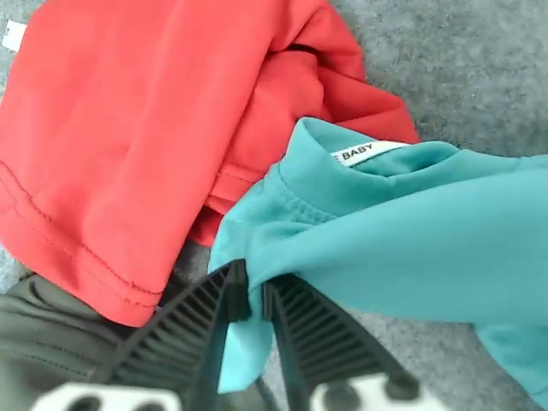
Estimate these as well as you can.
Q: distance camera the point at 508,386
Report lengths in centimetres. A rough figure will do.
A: about 19 cm
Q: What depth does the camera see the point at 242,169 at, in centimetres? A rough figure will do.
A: about 15 cm
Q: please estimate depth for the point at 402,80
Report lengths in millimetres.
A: about 191 mm
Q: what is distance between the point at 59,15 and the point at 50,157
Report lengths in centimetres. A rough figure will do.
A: about 7 cm
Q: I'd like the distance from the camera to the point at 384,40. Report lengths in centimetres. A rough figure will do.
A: about 19 cm
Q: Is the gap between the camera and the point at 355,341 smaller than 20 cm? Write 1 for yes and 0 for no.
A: 1
